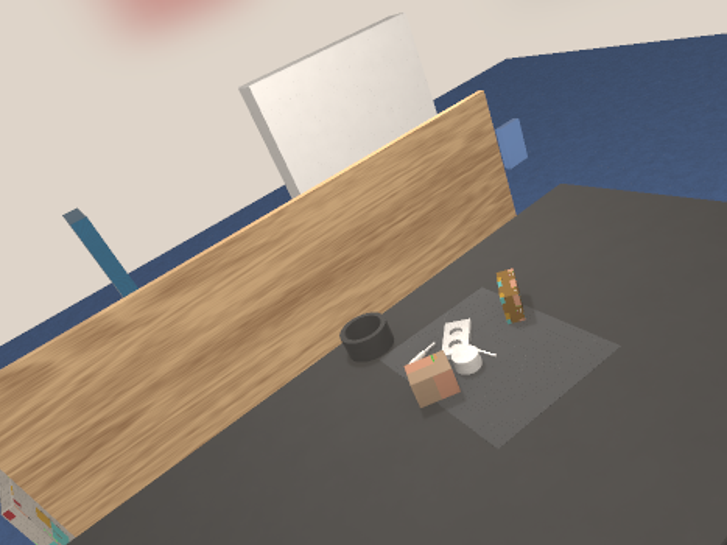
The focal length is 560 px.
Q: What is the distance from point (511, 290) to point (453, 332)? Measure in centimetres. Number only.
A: 13.7
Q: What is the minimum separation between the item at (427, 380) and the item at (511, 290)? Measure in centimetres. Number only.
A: 14.5
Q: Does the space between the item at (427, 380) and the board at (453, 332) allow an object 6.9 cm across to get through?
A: no
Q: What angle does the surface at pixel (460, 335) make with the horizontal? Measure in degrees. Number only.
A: 7
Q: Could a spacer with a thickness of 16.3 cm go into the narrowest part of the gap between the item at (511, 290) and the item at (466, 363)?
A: no
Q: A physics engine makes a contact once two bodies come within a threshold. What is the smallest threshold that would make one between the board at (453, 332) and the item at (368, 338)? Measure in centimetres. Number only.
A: 10.8
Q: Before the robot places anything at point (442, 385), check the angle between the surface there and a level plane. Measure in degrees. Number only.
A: 90
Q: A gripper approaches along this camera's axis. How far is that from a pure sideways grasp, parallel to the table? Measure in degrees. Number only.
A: 26
